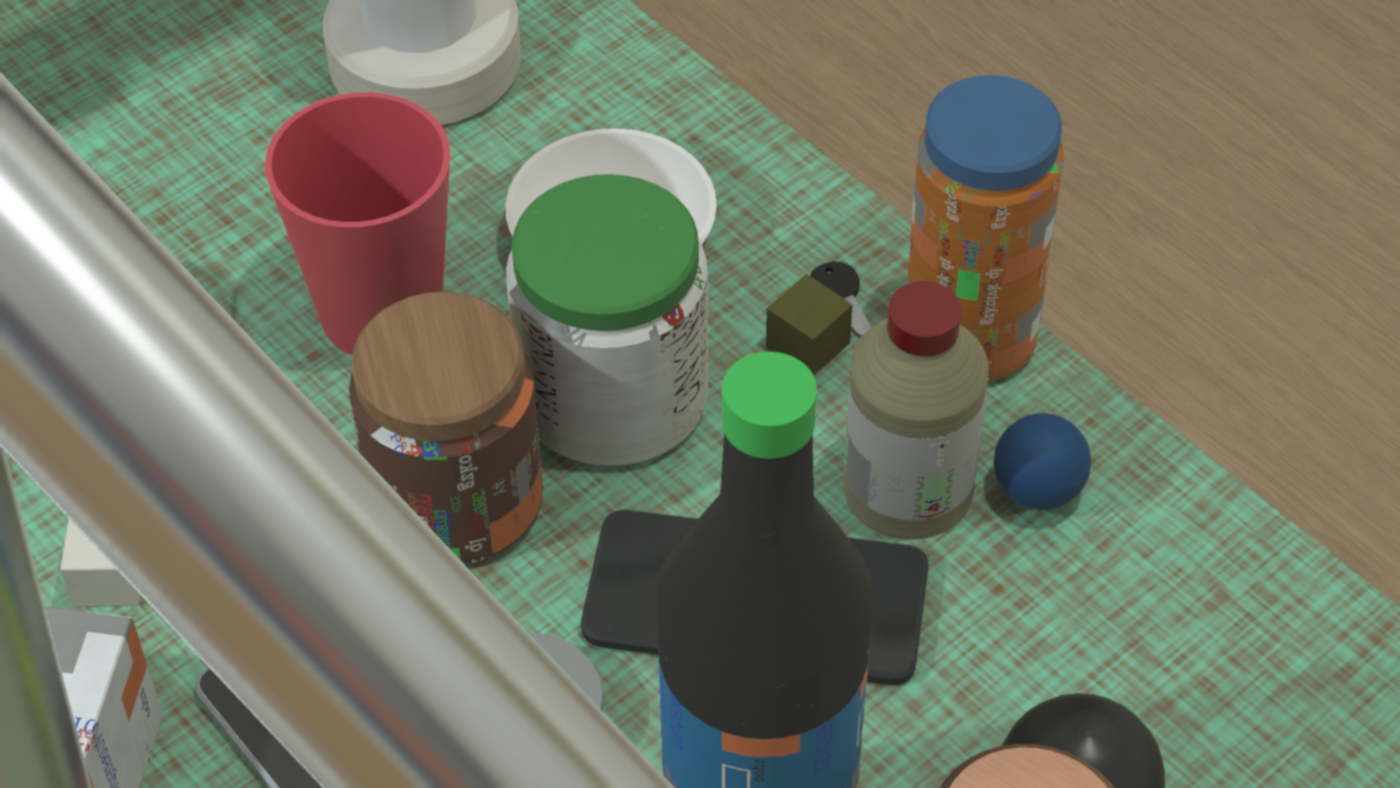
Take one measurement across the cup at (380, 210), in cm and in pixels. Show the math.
Actual size ~ 7.5 cm
Edge pixels: (291, 244), (448, 185)
Size in pixels = sqrt((448 - 291)**2 + (244 - 185)**2) = 168 px
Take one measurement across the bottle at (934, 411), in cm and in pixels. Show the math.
Actual size ~ 5.7 cm
Edge pixels: (848, 403), (983, 416)
Size in pixels = sqrt((983 - 848)**2 + (416 - 403)**2) = 136 px
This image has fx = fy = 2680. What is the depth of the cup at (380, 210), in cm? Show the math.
Depth = focal length * actual size / size in pixels = 2680 * 7.5 / 168 = 119.6 cm
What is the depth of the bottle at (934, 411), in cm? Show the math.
Depth = focal length * actual size / size in pixels = 2680 * 5.7 / 136 = 112.3 cm
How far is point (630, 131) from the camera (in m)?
1.300
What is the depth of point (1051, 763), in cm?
98.4
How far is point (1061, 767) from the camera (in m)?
0.983
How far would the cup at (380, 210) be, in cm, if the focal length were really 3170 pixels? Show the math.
Depth = focal length * actual size / size in pixels = 3170 * 7.5 / 168 = 141.5 cm
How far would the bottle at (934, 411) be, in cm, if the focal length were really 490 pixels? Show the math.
Depth = focal length * actual size / size in pixels = 490 * 5.7 / 136 = 20.5 cm
